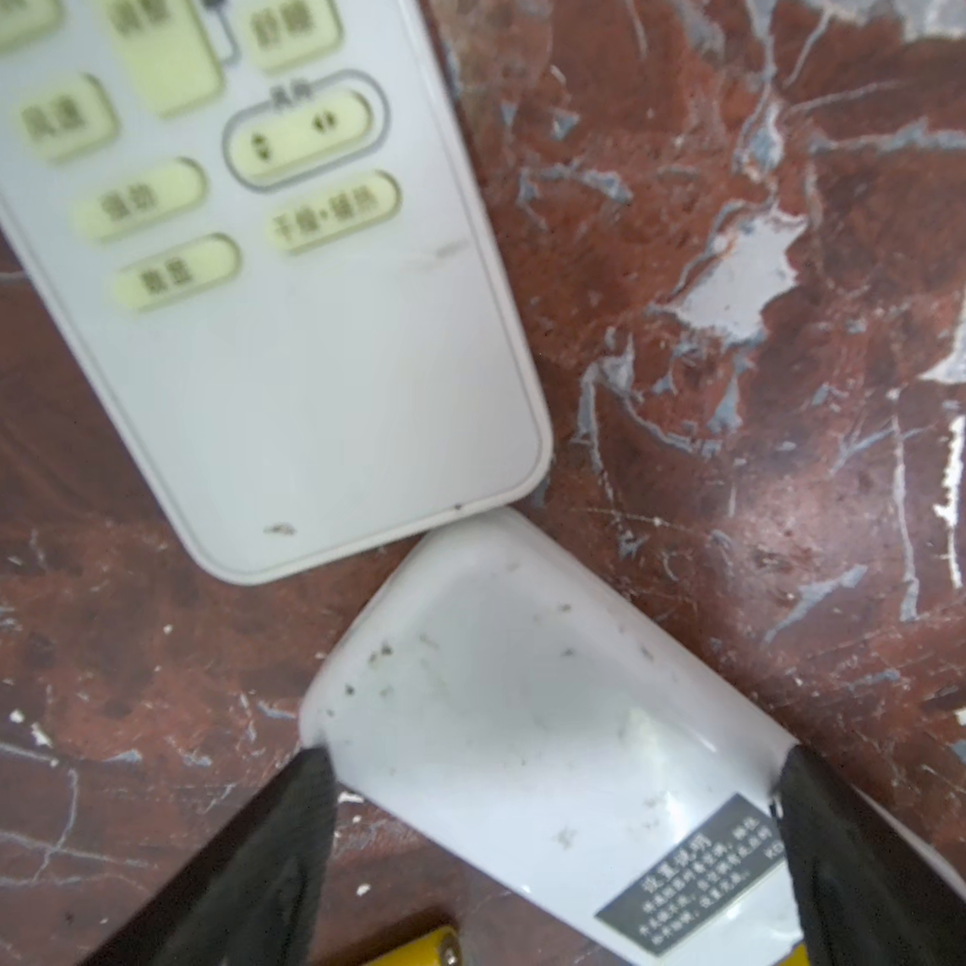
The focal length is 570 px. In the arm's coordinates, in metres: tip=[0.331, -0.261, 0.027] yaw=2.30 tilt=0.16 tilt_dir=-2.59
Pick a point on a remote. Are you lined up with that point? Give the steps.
Remote: pixel (540, 698)
Spot straight below the gripper: (552, 786)
Offset right in the picture: about -0.002 m
Offset up in the picture: about 0.018 m
Picture right, in the arm's axes = (cos(yaw), sin(yaw)) = (cos(2.30), sin(2.30)) = (-0.666, 0.746)
Picture up, in the arm's axes = (-sin(yaw), cos(yaw)) = (-0.746, -0.666)
Move = offset right * picture right + offset up * picture up = -0.002 * (-0.666, 0.746) + 0.018 * (-0.746, -0.666) = (-0.012, -0.013) m
New position = tip + move = (0.331, -0.261) + (-0.012, -0.013) = (0.319, -0.274) m
Distance to move = sqrt((-0.012)^2 + (-0.013)^2) = 0.018 m
Lined up (within 0.02 m)? 0.018 < 0.02, so yes
